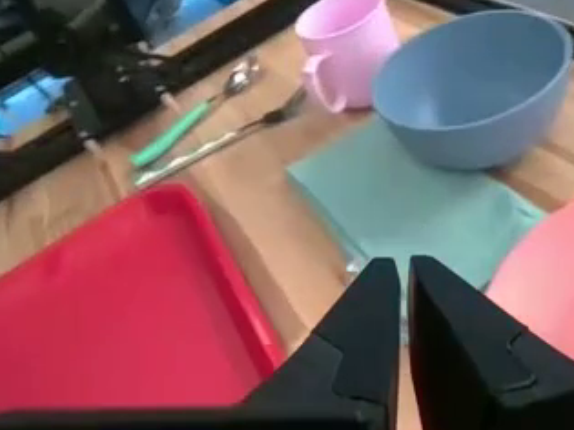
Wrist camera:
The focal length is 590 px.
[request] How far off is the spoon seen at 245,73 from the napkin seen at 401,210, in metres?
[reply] 0.349 m
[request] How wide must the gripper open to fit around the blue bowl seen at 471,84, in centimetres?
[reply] 14.2 cm
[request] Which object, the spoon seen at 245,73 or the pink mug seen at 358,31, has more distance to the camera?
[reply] The spoon
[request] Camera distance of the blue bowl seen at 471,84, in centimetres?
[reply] 49.7 cm
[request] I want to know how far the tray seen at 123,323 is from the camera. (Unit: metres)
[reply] 0.465 m
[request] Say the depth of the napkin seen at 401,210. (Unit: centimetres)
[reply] 43.8 cm
